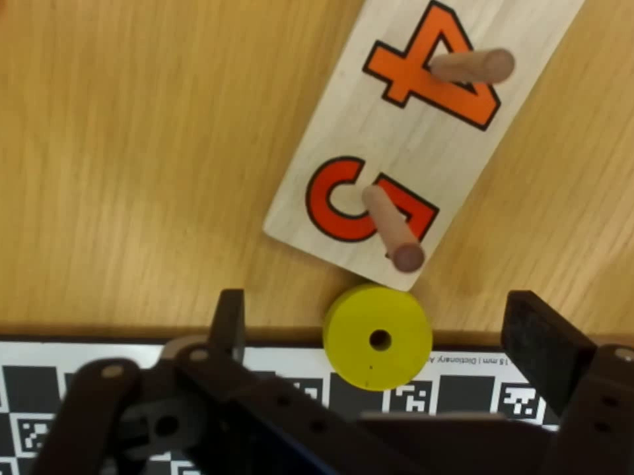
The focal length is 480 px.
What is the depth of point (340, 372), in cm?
16.4
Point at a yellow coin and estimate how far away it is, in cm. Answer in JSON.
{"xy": [378, 332], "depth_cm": 17.0}
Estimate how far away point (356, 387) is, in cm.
17.8
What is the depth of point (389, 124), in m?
0.142
